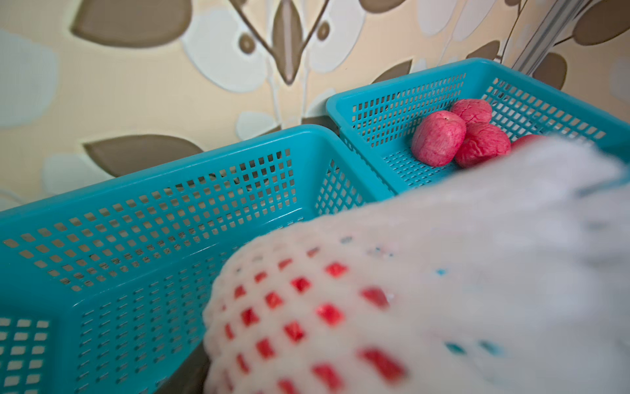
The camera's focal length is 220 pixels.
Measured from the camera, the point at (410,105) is 14 inches away.
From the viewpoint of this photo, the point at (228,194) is 10 inches away.
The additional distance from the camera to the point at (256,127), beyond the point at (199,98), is 2 inches.
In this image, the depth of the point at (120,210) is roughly 8 inches.
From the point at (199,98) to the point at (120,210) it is 5 inches.
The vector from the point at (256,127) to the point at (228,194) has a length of 4 inches.
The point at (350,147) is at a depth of 10 inches.
